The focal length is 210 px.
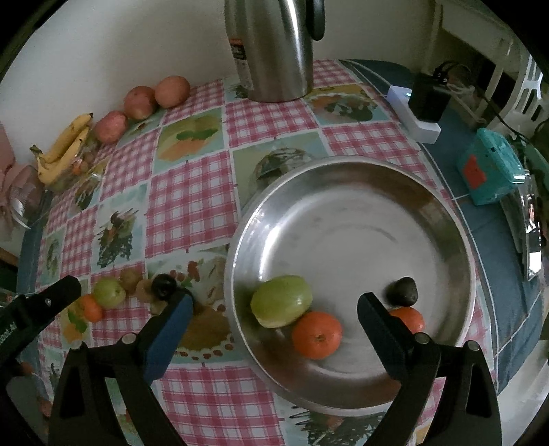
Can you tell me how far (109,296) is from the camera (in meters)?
0.172

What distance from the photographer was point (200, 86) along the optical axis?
342 millimetres

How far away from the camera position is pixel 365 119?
0.246 meters

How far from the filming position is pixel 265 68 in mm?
228

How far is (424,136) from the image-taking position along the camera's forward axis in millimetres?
215

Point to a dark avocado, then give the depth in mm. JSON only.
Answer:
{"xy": [402, 291], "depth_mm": 150}

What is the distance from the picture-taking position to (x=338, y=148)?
0.761ft

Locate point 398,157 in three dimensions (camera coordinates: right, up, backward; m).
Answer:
(0.157, 0.098, -0.218)

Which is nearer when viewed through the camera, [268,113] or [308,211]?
[308,211]

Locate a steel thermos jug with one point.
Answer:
(275, 48)

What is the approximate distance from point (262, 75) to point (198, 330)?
333mm

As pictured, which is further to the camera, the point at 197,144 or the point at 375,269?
the point at 197,144

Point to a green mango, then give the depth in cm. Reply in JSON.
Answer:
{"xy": [281, 302], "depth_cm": 14.9}

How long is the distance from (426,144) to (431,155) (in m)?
0.020

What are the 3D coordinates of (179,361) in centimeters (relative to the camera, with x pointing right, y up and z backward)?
(-9.4, -12.5, -16.8)

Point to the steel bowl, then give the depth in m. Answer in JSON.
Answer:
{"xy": [443, 220], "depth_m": 0.159}

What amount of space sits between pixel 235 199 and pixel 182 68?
34.5 cm

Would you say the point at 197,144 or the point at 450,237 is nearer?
the point at 450,237

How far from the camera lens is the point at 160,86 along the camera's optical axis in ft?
0.926

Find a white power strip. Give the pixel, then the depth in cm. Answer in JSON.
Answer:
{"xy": [424, 132], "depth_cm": 20.9}

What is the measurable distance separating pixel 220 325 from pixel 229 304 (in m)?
0.042

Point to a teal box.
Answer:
(491, 165)

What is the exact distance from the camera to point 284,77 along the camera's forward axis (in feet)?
0.797
